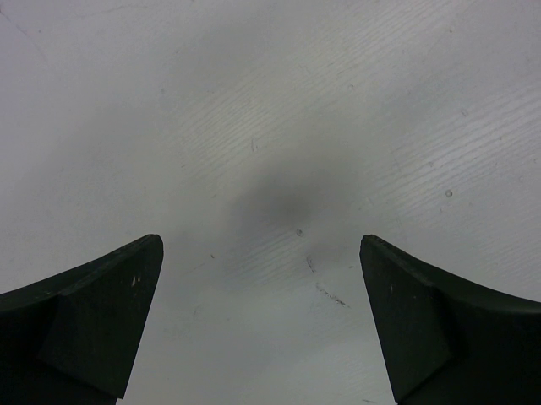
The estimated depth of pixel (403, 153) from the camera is one hundred ninety-three millimetres.
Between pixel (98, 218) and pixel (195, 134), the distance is ninety-three millimetres.
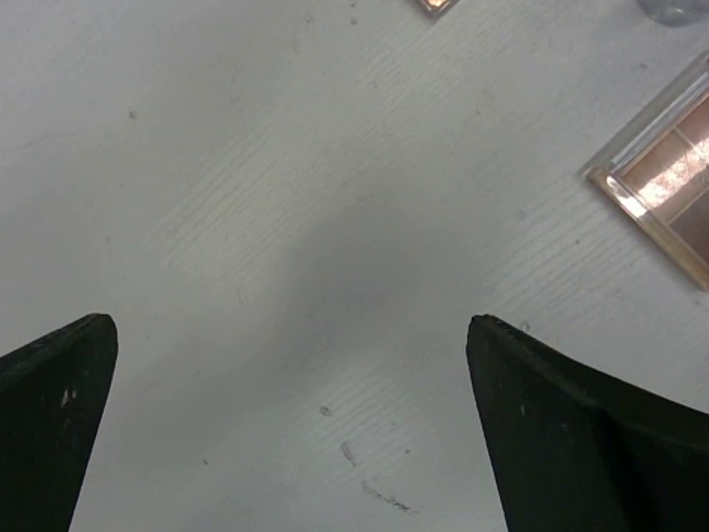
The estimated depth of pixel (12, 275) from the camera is two hundred fifty-nine millimetres.
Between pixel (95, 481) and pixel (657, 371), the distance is two hundred fifty-five millimetres.
